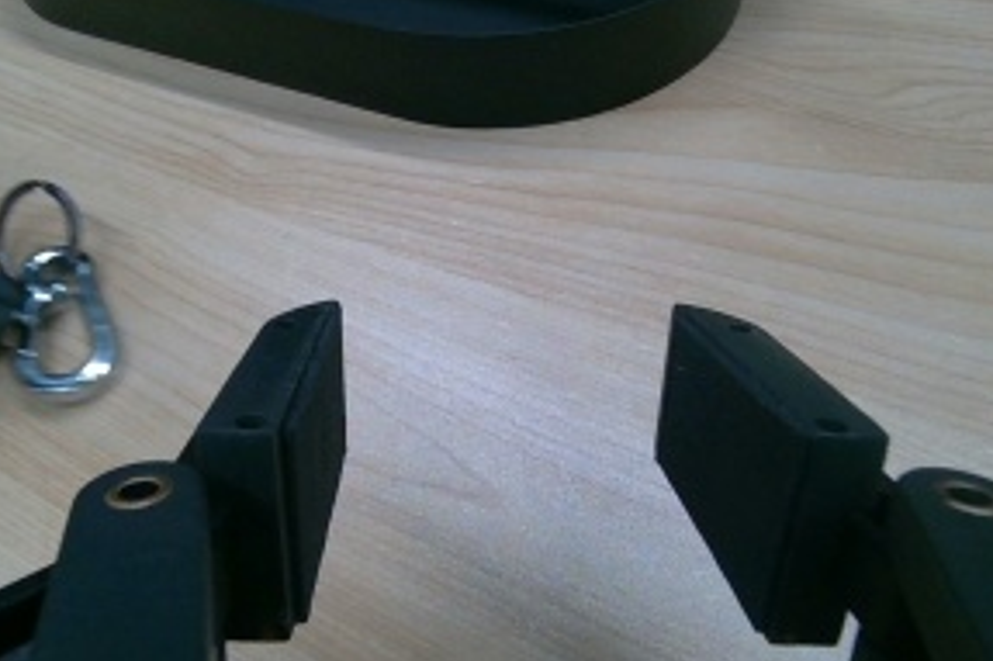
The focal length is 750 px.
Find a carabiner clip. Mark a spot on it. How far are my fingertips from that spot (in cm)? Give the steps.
Where the fingertips would meet: pixel (500, 393), depth ≈ 11.2 cm
Carabiner clip: pixel (57, 264), depth ≈ 19.9 cm
Ahead = object depth − fingertip depth = 19.9 − 11.2 = 8.7 cm
Right of the fingertips ≈ -11.1 cm
Down from the fingertips ≈ -2.8 cm
Distance = √(ahead² + right² + down²) = √(8.7² + (-11.1)² + (-2.8)²) = 14.4 cm
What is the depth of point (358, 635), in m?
0.138
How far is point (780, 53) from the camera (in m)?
0.219
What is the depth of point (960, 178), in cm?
18.3
